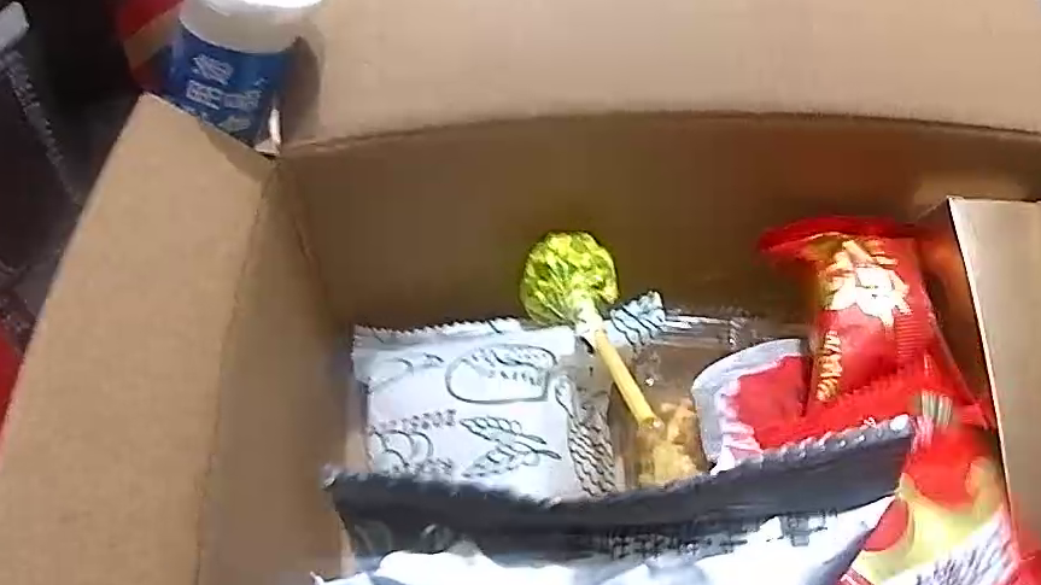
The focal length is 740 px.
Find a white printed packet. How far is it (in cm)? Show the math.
Pixel: (466, 413)
Endpoints: (364, 420), (607, 404)
Size in pixels = √((607 − 364)² + (420 − 404)²) = 244 px
Physical size ≈ 5.8 cm
Depth = focal length × physical size / size in pixels = 740 × 5.8 / 244 = 17.6 cm
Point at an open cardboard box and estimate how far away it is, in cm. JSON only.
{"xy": [146, 431], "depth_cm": 10.6}
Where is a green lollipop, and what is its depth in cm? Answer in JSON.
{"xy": [568, 280], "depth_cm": 18.1}
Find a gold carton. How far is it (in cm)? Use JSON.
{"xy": [1033, 370], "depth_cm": 17.0}
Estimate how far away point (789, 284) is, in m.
0.21
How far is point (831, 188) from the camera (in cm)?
18.8
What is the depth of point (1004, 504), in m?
0.16
